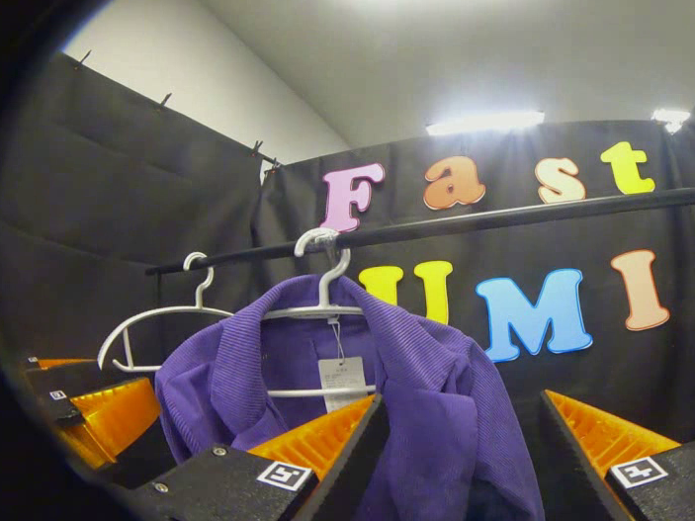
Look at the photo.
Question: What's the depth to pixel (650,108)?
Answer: Measured from the camera, pixel (650,108) is 149.7 centimeters away.

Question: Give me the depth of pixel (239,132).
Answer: Pixel (239,132) sits 188.9 centimeters from the camera.

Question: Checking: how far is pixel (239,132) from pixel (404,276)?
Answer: Measured in 3D, the distance from pixel (239,132) to pixel (404,276) is 162.5 centimeters.

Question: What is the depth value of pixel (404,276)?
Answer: The camera sees pixel (404,276) at a depth of 104.1 centimeters.

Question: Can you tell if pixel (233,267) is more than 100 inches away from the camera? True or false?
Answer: false

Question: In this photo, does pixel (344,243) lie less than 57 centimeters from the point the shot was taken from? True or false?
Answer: true

